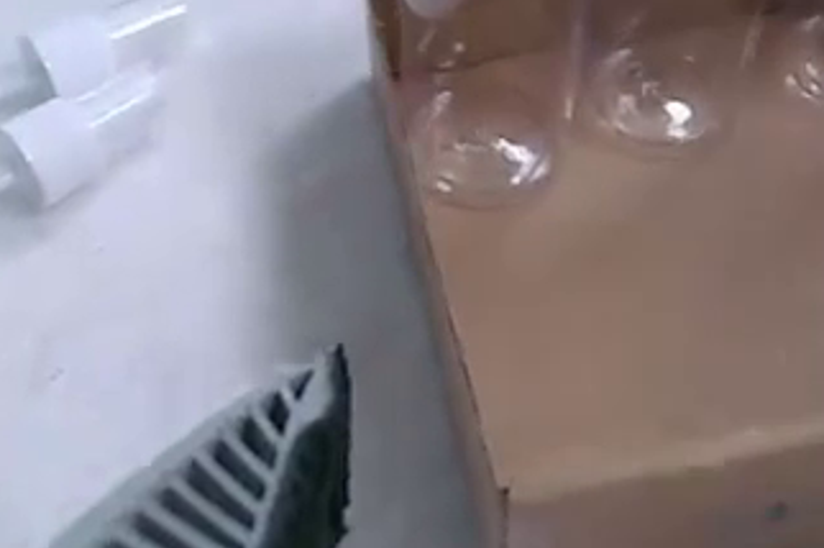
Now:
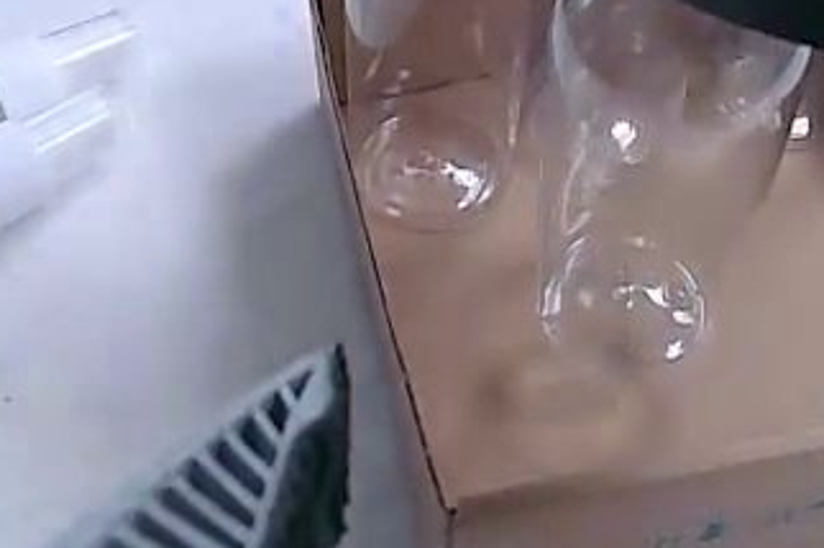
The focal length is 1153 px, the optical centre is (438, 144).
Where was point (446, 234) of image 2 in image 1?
[499, 210]
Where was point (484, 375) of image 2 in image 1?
[540, 350]
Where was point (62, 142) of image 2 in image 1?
[112, 117]
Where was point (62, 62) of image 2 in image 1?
[113, 38]
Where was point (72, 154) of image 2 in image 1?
[122, 130]
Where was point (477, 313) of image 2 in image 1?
[530, 290]
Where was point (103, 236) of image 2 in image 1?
[153, 212]
